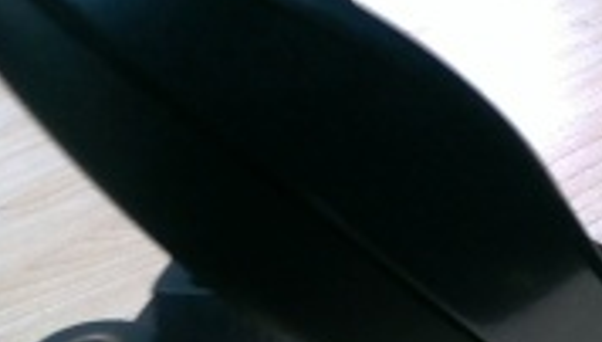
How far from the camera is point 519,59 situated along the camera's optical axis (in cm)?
39.8

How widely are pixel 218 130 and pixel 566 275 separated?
1.57 inches

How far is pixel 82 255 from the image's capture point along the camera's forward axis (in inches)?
14.28

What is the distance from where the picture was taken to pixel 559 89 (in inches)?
14.51

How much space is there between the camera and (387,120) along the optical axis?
0.061 meters

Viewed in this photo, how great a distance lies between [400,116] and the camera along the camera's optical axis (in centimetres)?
6.1

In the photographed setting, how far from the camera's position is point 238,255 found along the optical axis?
6.6 centimetres

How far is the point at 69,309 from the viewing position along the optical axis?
0.337m

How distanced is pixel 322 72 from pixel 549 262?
32mm

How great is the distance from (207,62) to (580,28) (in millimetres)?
396

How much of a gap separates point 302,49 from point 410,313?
0.029 m

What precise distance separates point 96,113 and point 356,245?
0.078ft

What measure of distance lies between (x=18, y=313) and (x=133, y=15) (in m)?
0.317

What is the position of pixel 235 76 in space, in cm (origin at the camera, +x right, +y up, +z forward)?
(-0.5, 0.7, 5.7)

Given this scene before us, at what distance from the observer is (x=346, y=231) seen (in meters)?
0.064

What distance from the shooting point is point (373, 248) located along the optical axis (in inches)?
2.59

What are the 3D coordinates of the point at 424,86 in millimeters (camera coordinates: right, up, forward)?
(10, 7, 61)

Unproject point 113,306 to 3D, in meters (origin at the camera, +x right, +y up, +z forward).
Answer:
(-0.078, -0.058, 0.332)
